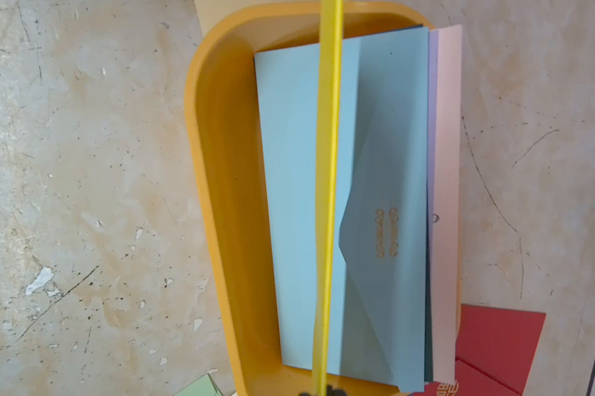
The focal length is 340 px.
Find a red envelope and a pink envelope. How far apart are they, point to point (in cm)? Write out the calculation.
Red envelope: at (496, 346), depth ≈ 36.6 cm
Pink envelope: at (445, 137), depth ≈ 20.7 cm
Difference across the image ≈ 21.0 cm
Depth difference = 36.6 − 20.7 = 15.9 cm
Distance = √(difference across the image² + depth difference²) = √(21.0² + 15.9²) = 26.3 cm
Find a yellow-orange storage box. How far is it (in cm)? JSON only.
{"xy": [213, 178], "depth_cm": 18.8}
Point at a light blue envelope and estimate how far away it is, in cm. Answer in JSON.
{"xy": [296, 189], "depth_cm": 23.2}
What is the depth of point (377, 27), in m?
0.203
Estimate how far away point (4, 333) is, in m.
0.225
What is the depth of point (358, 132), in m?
0.205
